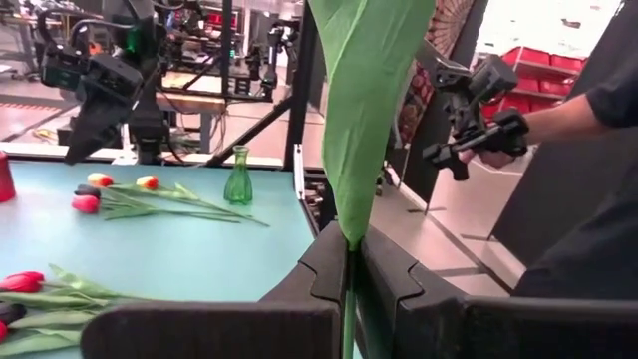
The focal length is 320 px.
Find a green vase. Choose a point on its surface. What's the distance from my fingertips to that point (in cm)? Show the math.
Where the fingertips would meet: at (351, 238), depth ≈ 11.0 cm
Green vase: at (237, 190), depth ≈ 73.0 cm
Forward = object depth − fingertip depth = 73.0 − 11.0 = 62.0 cm
Right of the fingertips ≈ -19.8 cm
Down from the fingertips ≈ 0.0 cm
Distance = √(forward² + right² + down²) = √(62.0² + (-19.8)² + 0.0²) = 65.1 cm
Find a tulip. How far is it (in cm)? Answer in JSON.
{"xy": [23, 282], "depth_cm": 41.7}
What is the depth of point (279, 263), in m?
0.564
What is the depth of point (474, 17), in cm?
229.5
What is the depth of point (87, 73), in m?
0.387
